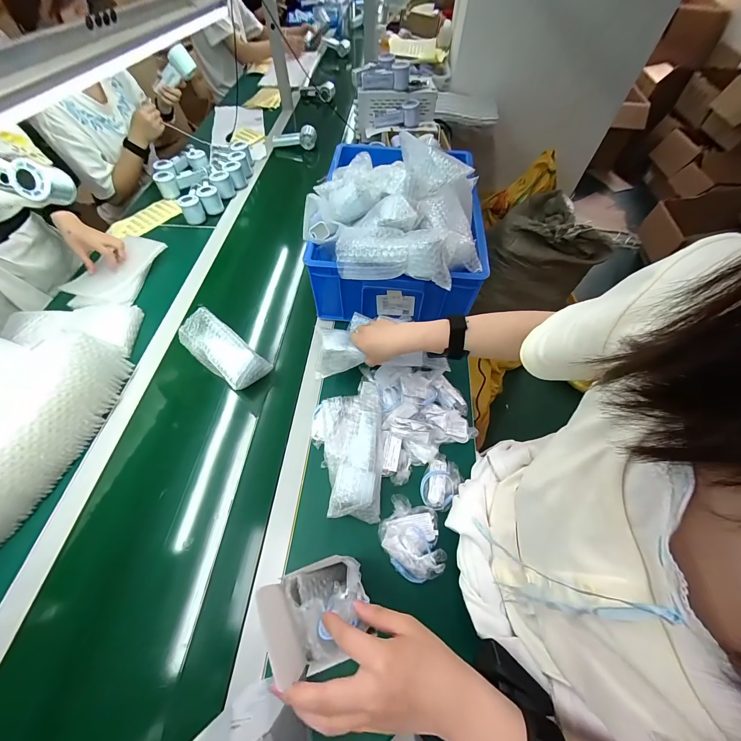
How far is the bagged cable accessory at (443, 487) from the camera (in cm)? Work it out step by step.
Edges: (453, 462), (429, 508)
Real size: about 8.7 cm
Apparent size = sqrt((453 - 429)^2 + (508 - 462)^2) = 52 px
Focal length: about 310 px
Depth = focal length * real size / apparent size = 310 * 8.7 / 52 = 51.9 cm
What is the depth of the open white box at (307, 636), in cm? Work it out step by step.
Edges: (265, 641), (368, 597)
Real size: about 10.8 cm
Apparent size = sqrt((368 - 265)^2 + (641 - 597)^2) = 112 px
Depth = focal length * real size / apparent size = 310 * 10.8 / 112 = 29.9 cm
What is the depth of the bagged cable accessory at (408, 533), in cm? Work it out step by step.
Edges: (398, 494), (419, 584)
Real size: about 13.9 cm
Apparent size = sqrt((419 - 398)^2 + (584 - 494)^2) = 92 px
Depth = focal length * real size / apparent size = 310 * 13.9 / 92 = 46.8 cm
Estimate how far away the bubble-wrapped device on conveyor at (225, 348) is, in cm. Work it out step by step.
Edges: (186, 319), (256, 381)
Real size: about 18.8 cm
Apparent size = sqrt((256 - 186)^2 + (381 - 319)^2) = 94 px
Depth = focal length * real size / apparent size = 310 * 18.8 / 94 = 62.0 cm
